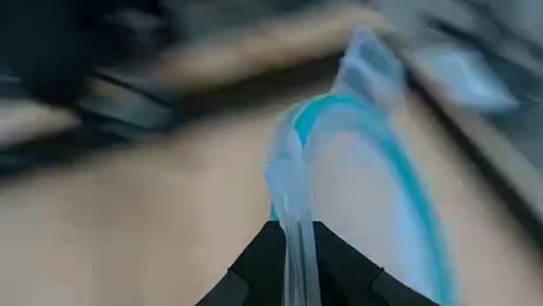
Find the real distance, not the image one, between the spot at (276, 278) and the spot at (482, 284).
271mm.
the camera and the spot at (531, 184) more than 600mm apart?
No.
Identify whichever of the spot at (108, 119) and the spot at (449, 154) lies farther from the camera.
The spot at (108, 119).
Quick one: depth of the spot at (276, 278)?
70mm.
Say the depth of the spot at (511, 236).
302mm.
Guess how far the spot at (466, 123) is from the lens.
393mm.
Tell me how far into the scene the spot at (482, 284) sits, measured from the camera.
280mm.
